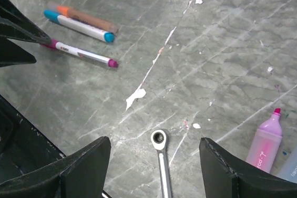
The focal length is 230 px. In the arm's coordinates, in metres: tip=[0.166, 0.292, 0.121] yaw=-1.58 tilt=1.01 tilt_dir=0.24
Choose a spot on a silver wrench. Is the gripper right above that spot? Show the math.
Silver wrench: at (166, 188)
Where the gripper would land: (195, 139)
Offset right in the picture ≈ -0.033 m
Offset up in the picture ≈ -0.056 m
Picture right, in the arm's axes = (cos(yaw), sin(yaw)) = (cos(-1.58), sin(-1.58)) = (-0.009, -1.000)
Picture up, in the arm's axes = (-sin(yaw), cos(yaw)) = (1.000, -0.009)
Move = offset right × picture right + offset up × picture up = -0.033 × (-0.009, -1.000) + (-0.056) × (1.000, -0.009) = (-0.056, 0.034) m
Target = tip + move = (0.166, 0.292) + (-0.056, 0.034) = (0.110, 0.326) m
Distance to move = √((-0.056)² + 0.034²) = 0.066 m
Lined up (within 0.02 m)? 0.066 ≥ 0.02, so no
